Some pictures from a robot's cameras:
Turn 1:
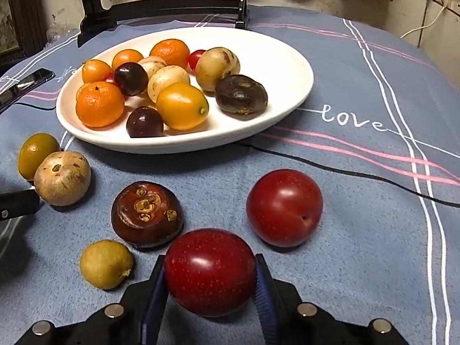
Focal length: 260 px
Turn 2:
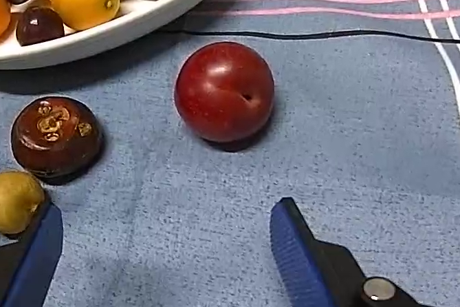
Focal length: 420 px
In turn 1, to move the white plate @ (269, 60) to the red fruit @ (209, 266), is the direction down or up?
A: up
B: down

B: down

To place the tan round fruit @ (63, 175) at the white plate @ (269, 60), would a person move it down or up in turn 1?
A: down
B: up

B: up

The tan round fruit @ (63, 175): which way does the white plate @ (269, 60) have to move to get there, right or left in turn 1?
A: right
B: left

B: left

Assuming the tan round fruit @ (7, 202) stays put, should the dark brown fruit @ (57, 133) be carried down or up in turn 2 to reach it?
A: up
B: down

B: down

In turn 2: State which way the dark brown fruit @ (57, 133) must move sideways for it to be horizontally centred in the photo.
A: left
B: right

B: right

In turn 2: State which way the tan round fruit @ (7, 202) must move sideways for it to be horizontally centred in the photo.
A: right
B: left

A: right

